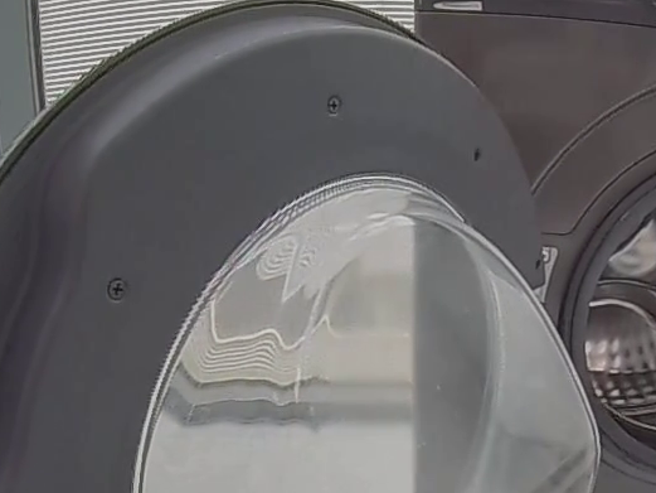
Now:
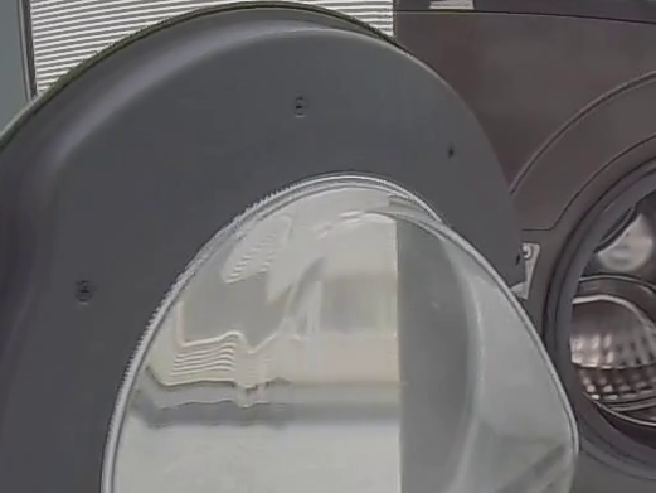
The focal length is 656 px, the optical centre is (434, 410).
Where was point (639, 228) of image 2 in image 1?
[650, 233]
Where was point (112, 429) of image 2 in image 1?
[144, 427]
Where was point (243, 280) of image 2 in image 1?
[277, 277]
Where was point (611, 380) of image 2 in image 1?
[618, 384]
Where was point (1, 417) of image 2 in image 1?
[30, 416]
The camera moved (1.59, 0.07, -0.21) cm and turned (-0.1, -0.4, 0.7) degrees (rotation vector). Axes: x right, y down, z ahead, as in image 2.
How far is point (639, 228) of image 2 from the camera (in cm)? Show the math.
Match in image 1: (650, 233)
Lens distortion: too large to triangulate
Depth: about 58.1 cm
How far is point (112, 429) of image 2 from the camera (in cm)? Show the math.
Match in image 1: (144, 427)
Lens distortion: too large to triangulate
Depth: about 24.5 cm
